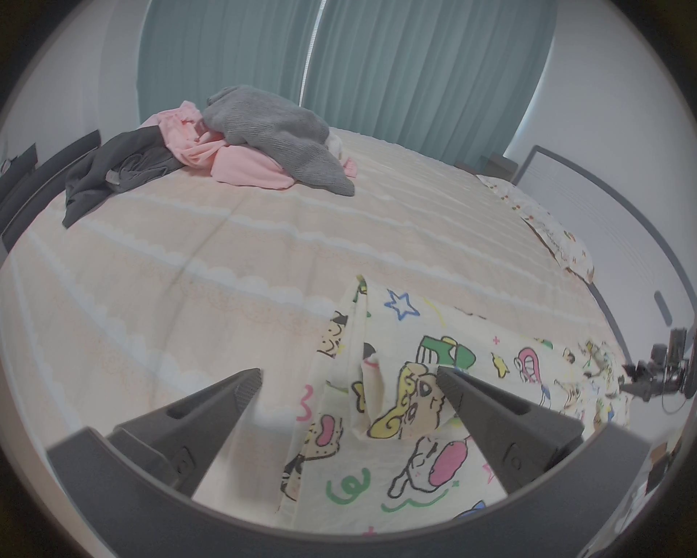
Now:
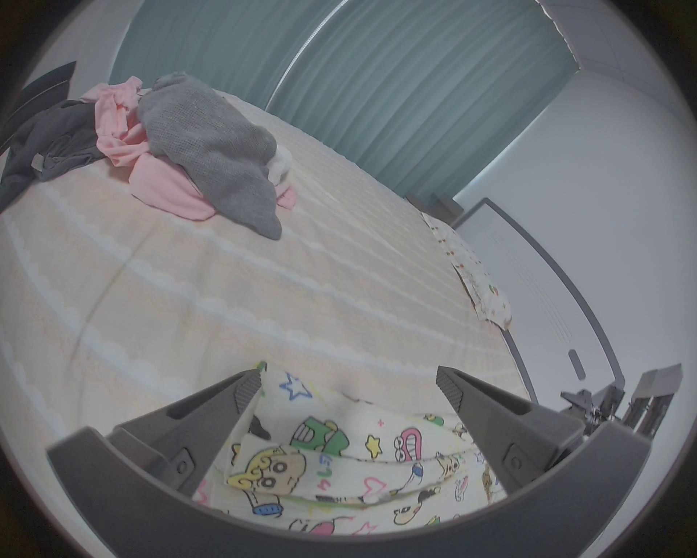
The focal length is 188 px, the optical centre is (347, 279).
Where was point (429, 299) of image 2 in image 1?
[506, 242]
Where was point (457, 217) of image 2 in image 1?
[514, 174]
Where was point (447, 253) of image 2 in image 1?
[513, 208]
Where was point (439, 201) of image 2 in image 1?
[490, 161]
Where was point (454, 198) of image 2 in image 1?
[505, 155]
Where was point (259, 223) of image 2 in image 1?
[334, 182]
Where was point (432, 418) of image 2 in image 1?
[541, 341]
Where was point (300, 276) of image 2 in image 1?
[381, 217]
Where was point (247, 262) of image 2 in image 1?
[332, 209]
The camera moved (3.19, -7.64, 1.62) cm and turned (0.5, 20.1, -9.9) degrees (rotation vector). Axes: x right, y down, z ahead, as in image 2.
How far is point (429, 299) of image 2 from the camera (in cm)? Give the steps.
Same point in image 1: (506, 242)
Lens distortion: too large to triangulate
Estimated depth: about 43.2 cm
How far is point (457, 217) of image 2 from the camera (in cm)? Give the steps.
Same point in image 1: (514, 174)
Lens distortion: too large to triangulate
Estimated depth: about 134.9 cm
